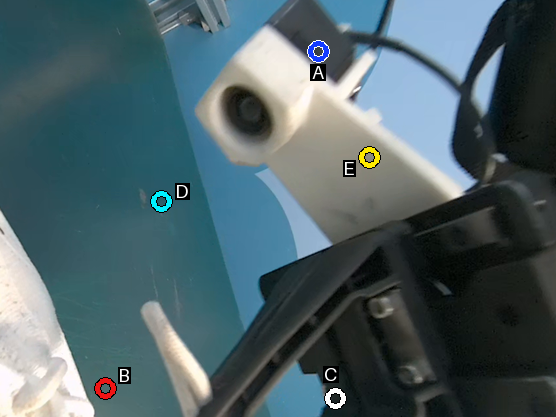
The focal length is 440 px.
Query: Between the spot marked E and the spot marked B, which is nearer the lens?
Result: the spot marked E
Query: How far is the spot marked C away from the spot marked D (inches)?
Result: approximately 12.2 in
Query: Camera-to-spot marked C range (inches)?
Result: approximately 5.7 in
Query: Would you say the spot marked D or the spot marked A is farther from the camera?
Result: the spot marked D
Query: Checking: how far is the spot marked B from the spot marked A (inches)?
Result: approximately 7.0 in
